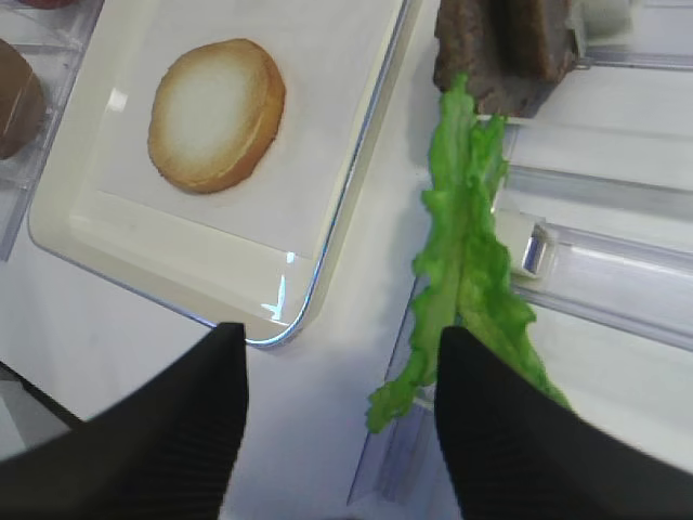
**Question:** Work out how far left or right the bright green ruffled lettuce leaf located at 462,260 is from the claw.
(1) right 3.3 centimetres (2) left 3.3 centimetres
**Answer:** (1) right 3.3 centimetres

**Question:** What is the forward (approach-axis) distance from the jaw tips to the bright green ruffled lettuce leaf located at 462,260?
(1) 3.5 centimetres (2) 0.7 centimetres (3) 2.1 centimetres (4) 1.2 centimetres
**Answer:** (1) 3.5 centimetres

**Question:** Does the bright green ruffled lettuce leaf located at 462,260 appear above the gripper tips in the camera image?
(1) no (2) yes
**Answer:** (2) yes

